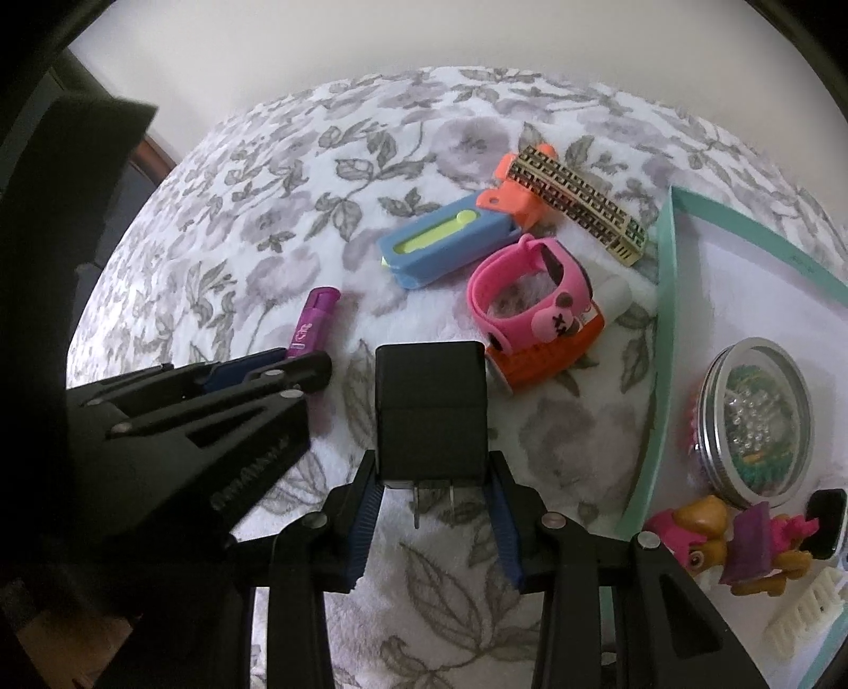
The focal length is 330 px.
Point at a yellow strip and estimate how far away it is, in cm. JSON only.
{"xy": [429, 237], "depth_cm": 15.4}
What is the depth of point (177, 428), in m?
0.061
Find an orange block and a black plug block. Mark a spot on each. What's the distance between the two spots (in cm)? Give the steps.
Orange block: at (546, 358), depth ≈ 11.9 cm
Black plug block: at (430, 411), depth ≈ 11.0 cm
Offset in the image plane ≈ 4.8 cm
Depth offset = 11.9 − 11.0 = 0.9 cm
Total distance = √(offset in the image plane² + depth offset²) = √(4.8² + 0.9²) = 4.9 cm
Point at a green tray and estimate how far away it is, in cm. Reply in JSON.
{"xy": [662, 297], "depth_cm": 12.0}
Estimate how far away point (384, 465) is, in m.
0.108
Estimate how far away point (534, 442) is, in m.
0.129
